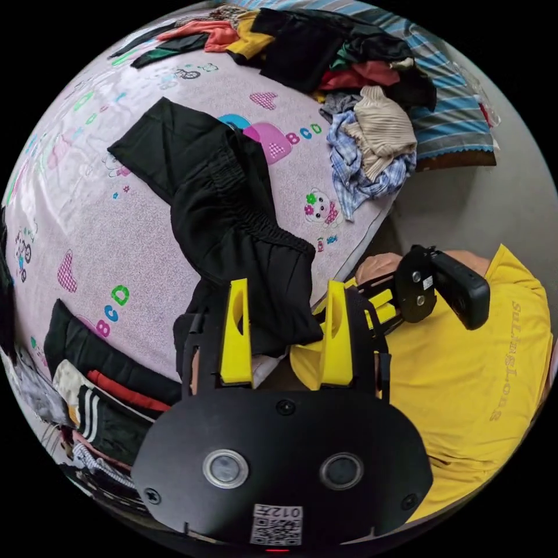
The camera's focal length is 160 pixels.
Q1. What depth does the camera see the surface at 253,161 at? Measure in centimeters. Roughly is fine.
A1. Its depth is about 33 centimeters.

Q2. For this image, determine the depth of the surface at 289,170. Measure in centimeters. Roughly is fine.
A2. Approximately 39 centimeters.

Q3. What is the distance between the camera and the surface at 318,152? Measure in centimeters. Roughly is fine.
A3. The depth is 42 centimeters.

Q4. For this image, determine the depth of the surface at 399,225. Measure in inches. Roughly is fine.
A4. It's 66 inches away.

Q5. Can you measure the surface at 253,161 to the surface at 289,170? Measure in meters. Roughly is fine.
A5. 0.11 meters

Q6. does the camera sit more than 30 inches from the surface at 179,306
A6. No

